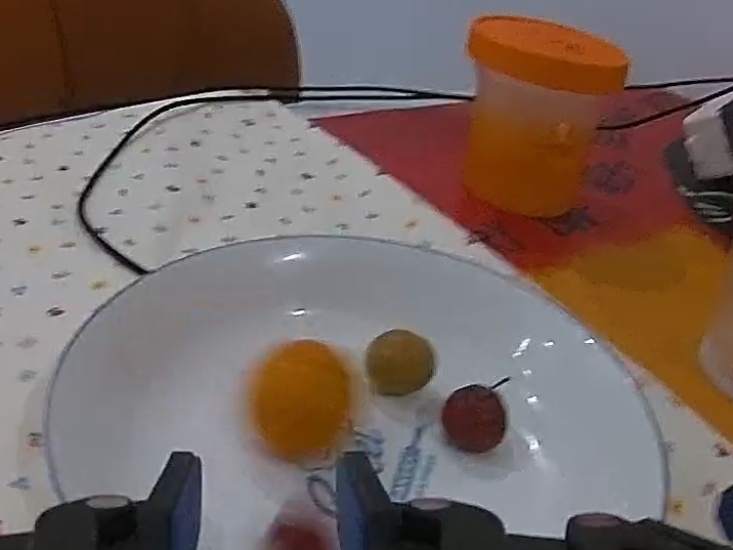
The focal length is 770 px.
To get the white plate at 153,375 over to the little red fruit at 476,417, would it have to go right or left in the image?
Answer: right
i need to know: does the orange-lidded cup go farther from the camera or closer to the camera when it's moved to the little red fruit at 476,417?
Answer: closer
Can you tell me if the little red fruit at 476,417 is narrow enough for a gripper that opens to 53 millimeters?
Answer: yep
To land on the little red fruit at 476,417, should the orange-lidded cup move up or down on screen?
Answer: down
